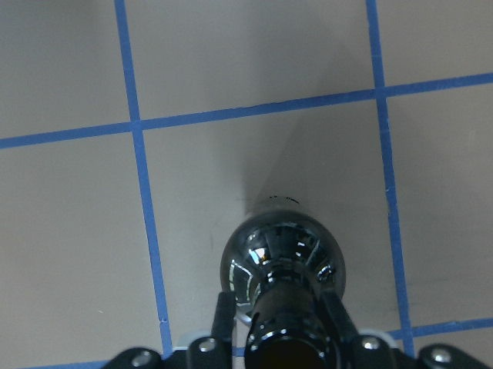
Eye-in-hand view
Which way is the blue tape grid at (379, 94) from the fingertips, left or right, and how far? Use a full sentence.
Measured left/right from the fingertips, the blue tape grid at (379, 94) sits 114mm to the right.

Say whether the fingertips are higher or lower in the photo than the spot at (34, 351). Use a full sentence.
In the photo, the fingertips appear higher than the spot at (34, 351).

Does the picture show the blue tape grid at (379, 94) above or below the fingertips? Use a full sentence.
In the picture, the blue tape grid at (379, 94) is above the fingertips.

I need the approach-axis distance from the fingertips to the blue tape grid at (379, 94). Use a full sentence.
The along-axis distance from the fingertips to the blue tape grid at (379, 94) works out to 197mm.

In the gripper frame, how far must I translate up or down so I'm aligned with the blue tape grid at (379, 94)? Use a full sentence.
In the wrist view, the vertical jog that puts the tool tip in line with the blue tape grid at (379, 94) is 126mm up.

